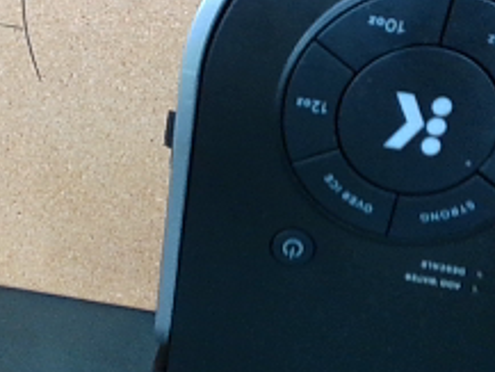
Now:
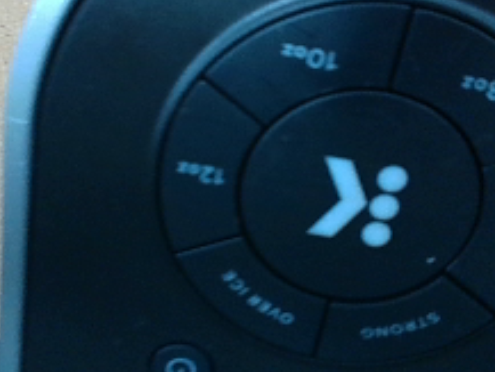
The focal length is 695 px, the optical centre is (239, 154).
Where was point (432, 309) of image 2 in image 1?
[469, 199]
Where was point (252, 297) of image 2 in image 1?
[344, 193]
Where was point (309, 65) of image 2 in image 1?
[386, 30]
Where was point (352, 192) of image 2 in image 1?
[414, 116]
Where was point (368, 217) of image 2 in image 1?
[425, 134]
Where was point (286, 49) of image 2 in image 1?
[371, 19]
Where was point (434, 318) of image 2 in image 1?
[471, 205]
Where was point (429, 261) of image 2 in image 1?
[467, 164]
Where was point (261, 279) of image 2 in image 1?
[351, 180]
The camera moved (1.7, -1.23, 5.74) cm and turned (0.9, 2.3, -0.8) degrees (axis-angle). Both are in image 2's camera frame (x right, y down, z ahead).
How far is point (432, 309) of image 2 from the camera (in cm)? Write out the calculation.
Same point in image 1: (469, 199)
Lens distortion: small
With the camera's turn undone = (469, 199) rotated by (-0.9, -2.3, 0.8) degrees = (438, 212)
Disparity in y = 212 − 309 = -97 px
Pixels from centre = 212 − 154 = 58 px
Depth = (focal length × move down − pixels from centre × move ahead) ÷ disparity = (695 × (-1.23) − 58 × 5.74) ÷ (-97) = (-854.85 − 332.92) ÷ (-97) = -1187.77 ÷ (-97) = 12.2 cm
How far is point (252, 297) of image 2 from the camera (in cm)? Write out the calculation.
Same point in image 1: (344, 193)
Lens distortion: small
With the camera's turn undone = (344, 193) rotated by (-0.9, -2.3, 0.8) degrees = (315, 205)
Disparity in y = 205 − 297 = -92 px
Pixels from centre = 205 − 154 = 51 px
Depth = (focal length × move down − pixels from centre × move ahead) ÷ disparity = (695 × (-1.23) − 51 × 5.74) ÷ (-92) = (-854.85 − 292.74) ÷ (-92) = -1147.59 ÷ (-92) = 12.5 cm
